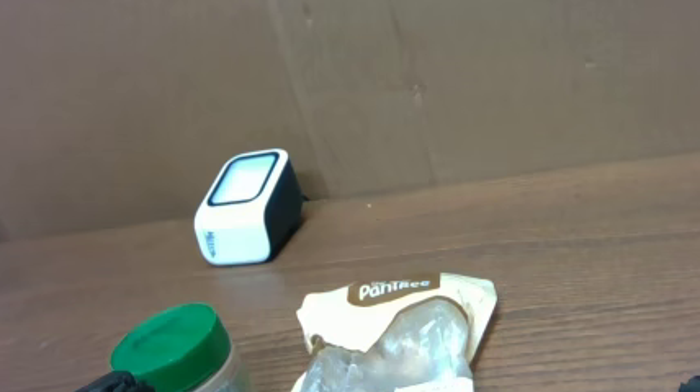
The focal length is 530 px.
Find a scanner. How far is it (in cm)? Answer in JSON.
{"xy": [247, 209], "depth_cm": 56.2}
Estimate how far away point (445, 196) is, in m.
0.623
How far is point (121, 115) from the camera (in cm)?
72.3
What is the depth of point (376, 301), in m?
0.378
